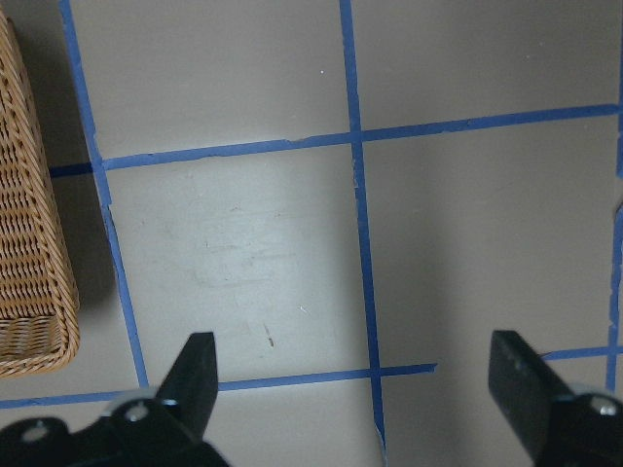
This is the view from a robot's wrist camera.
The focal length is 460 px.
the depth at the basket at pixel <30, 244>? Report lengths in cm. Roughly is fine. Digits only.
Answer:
42
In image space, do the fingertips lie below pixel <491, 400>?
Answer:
nope
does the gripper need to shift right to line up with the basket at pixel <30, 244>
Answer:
nope
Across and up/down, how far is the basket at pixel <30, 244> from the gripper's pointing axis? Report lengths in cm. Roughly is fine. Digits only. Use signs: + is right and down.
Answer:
[-28, 3]
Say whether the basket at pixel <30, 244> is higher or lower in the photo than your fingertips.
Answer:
higher
